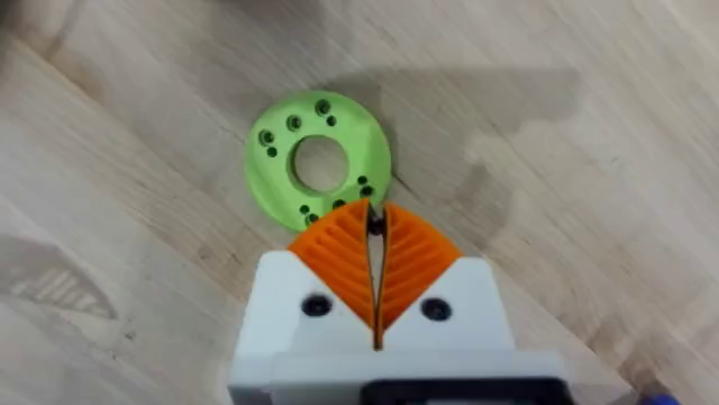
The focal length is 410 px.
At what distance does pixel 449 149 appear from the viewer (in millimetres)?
265

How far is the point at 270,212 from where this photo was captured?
252 mm

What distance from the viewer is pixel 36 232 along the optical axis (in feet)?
0.891

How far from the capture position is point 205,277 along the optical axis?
281 mm

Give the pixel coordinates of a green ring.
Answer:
(318,163)

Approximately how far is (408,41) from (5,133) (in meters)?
0.258

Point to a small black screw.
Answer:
(376, 225)

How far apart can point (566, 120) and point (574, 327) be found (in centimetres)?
14.8

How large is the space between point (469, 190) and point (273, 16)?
6.42 inches

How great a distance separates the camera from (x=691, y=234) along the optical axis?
280 millimetres

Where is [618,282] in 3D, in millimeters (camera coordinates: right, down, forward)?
(178, 60, 288)

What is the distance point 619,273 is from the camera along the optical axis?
0.939ft

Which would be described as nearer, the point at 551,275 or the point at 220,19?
the point at 220,19

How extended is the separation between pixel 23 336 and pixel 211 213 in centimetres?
16.5

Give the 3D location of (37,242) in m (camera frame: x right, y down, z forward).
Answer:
(-0.218, 0.030, 0.273)

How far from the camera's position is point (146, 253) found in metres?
0.276

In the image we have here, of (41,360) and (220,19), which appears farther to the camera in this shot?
(41,360)

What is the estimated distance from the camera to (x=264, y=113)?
25.7 cm

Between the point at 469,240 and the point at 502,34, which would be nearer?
the point at 502,34
